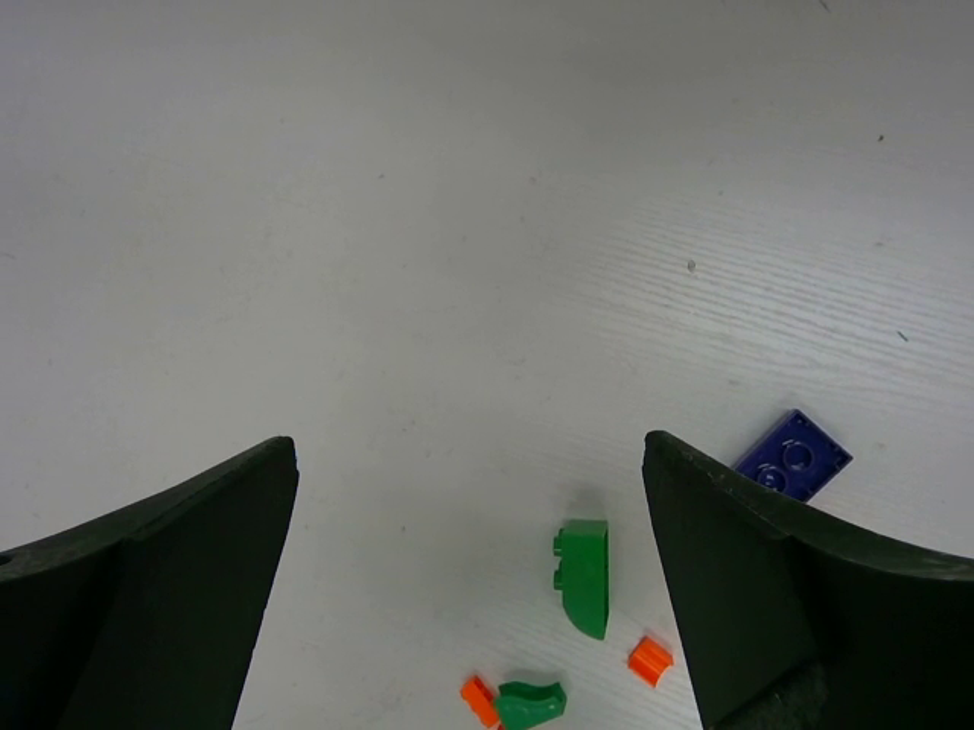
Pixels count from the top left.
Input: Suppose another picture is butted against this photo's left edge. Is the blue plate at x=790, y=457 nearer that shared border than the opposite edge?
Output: No.
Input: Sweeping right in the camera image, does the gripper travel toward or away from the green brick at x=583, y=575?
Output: Toward.
